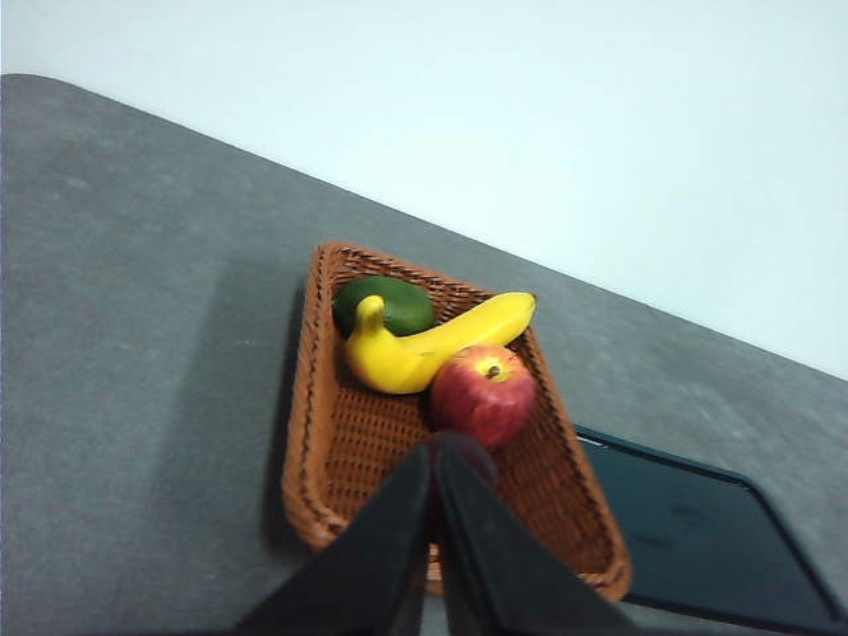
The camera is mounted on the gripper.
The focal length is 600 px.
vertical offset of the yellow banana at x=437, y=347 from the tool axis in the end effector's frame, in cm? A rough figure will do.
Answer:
10 cm down
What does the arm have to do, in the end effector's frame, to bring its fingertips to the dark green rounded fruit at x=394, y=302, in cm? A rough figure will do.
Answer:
3 cm to the left, 8 cm down, 33 cm forward
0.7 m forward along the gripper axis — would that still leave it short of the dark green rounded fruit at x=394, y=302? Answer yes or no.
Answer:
No
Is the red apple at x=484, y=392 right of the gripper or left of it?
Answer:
Right
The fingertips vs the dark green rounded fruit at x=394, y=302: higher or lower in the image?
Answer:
Lower
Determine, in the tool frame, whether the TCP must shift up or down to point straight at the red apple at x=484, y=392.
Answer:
Down
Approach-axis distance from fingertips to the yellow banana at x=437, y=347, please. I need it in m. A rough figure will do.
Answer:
0.30 m
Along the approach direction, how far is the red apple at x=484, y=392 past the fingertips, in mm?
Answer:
242 mm
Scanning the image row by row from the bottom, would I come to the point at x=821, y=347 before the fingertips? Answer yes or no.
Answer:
No
